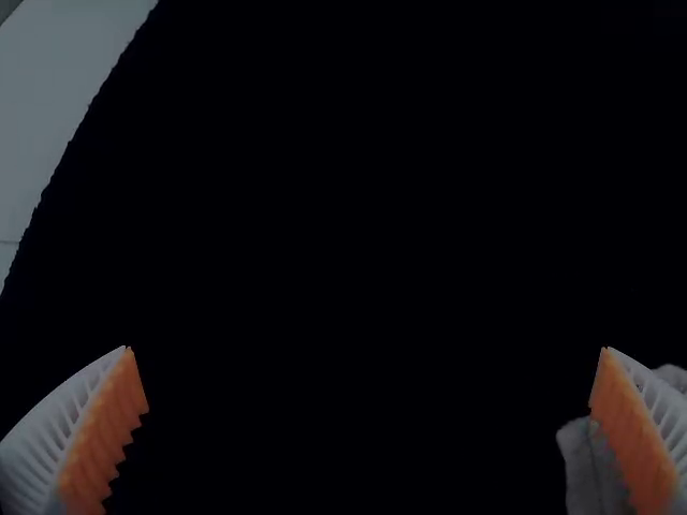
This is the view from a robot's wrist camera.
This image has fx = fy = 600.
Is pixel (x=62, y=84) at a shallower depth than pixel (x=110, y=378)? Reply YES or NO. NO
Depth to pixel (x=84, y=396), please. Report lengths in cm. 9.4 centimetres
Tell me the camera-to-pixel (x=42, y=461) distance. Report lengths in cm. 7.6 centimetres
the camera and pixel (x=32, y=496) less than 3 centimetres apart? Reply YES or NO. NO
